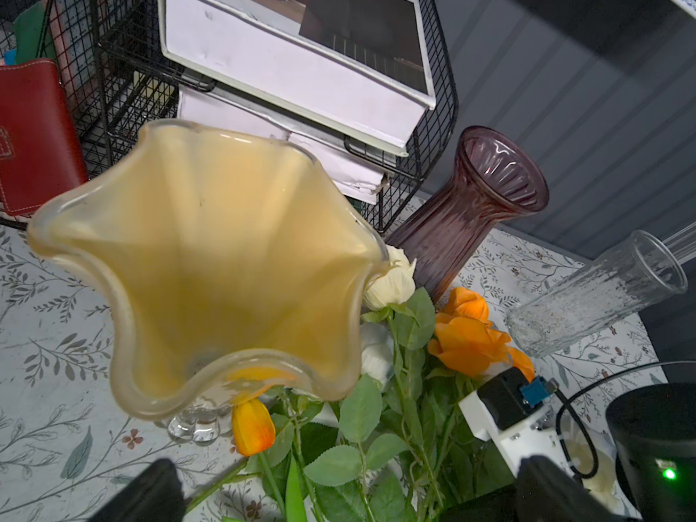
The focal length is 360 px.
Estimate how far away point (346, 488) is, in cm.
32.9
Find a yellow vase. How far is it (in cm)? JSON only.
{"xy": [216, 251], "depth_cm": 23.0}
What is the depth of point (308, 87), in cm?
23.5
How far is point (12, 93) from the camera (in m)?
0.28
